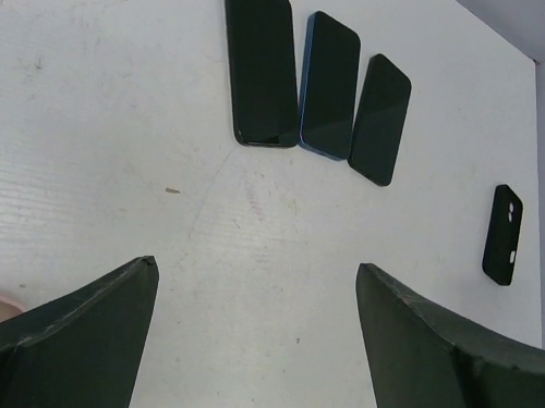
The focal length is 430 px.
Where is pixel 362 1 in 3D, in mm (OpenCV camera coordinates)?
(104, -234, 503)

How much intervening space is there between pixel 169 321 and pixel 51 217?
115 mm

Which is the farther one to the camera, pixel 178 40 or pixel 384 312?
pixel 178 40

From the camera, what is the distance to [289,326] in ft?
1.301

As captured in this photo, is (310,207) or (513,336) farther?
(513,336)

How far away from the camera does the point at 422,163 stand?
1.811 feet

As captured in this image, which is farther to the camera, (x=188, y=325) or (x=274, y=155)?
(x=274, y=155)

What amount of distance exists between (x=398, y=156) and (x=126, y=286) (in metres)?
0.452

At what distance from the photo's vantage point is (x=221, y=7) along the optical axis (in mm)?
381

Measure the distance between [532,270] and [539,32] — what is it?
40.5cm

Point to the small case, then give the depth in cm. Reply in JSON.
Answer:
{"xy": [503, 234], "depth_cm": 66.2}

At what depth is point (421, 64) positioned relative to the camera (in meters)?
0.567

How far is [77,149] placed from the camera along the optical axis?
29.7 centimetres

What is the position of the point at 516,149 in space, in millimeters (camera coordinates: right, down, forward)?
(413, -92, 728)

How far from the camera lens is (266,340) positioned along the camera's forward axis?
0.379 metres

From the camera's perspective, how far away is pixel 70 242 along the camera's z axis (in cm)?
28.8

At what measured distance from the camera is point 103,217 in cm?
30.3

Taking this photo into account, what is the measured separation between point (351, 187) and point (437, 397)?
395 millimetres
